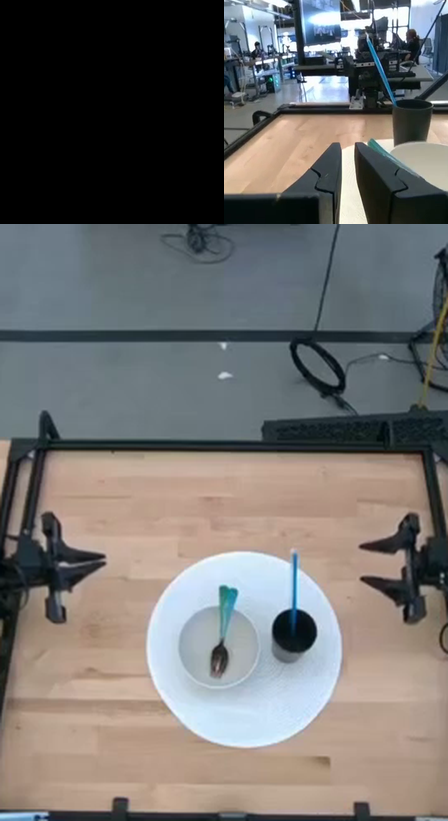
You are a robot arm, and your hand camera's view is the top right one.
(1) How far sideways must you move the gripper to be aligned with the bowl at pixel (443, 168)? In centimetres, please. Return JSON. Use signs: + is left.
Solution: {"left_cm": -18.9}
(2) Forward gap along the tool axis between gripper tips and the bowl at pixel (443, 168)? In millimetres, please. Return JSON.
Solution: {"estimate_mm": 195}
